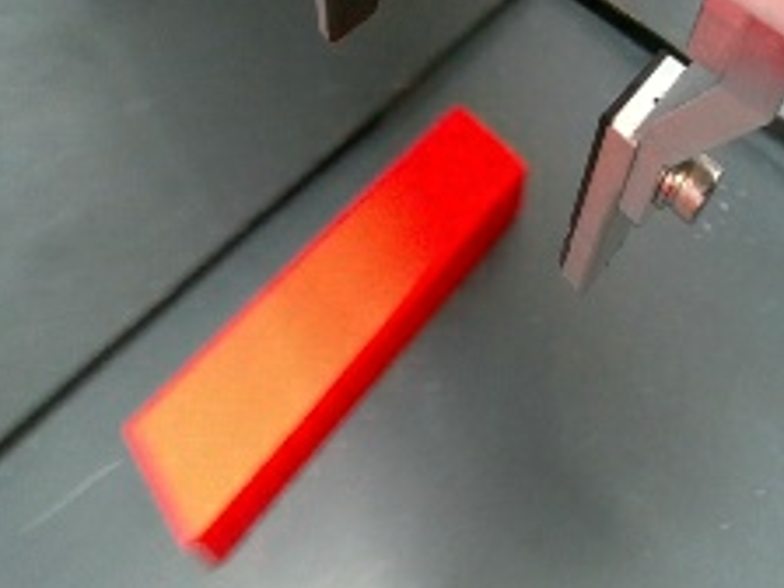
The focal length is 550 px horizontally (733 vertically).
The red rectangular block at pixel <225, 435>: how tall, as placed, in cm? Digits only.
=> 2.3
